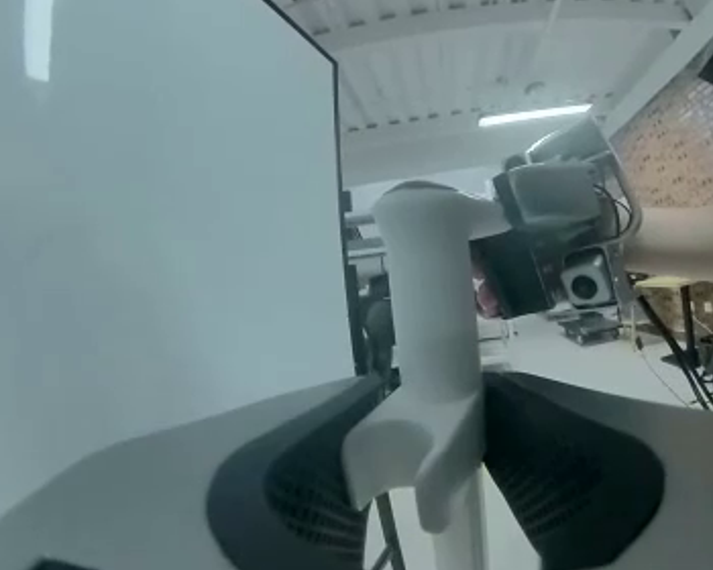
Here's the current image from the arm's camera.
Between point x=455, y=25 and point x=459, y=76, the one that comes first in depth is point x=455, y=25.
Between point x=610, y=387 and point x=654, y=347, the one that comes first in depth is point x=610, y=387.
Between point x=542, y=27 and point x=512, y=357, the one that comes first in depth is point x=542, y=27.
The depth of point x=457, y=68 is 2.20 m.
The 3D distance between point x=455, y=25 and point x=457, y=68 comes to 0.73 m.
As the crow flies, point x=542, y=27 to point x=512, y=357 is 3.34 m.
